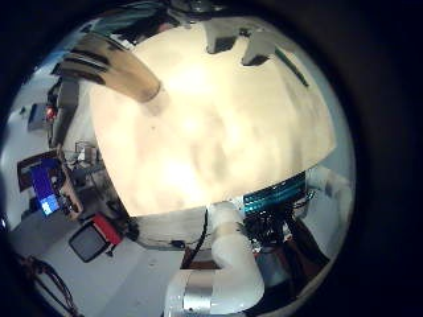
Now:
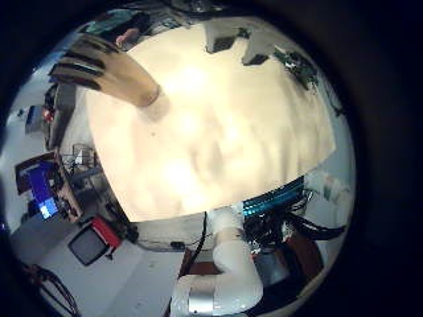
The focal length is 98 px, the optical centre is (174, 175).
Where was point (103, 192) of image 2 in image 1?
[105, 189]
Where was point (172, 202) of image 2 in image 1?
[172, 196]
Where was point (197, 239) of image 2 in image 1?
[197, 238]
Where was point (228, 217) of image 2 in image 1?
[227, 211]
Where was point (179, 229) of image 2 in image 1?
[179, 228]
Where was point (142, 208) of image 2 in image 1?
[141, 201]
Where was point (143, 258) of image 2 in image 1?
[143, 256]
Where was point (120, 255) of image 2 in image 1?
[121, 253]
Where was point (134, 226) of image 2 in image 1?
[135, 224]
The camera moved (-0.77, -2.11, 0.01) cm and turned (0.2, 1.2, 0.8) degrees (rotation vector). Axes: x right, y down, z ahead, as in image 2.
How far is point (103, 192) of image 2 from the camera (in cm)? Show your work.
Same point in image 1: (105, 189)
Lens distortion: too large to triangulate
Depth by eye ~ 149.6 cm
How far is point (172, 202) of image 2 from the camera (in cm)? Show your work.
Same point in image 1: (172, 196)
Lens distortion: small
Corrected for the turn = (172, 196) rotated by (-0.2, -1.2, -0.8) degrees = (170, 196)
Shift in y = 196 - 202 = -6 px, too small to triangulate
Depth by eye ~ 33.8 cm
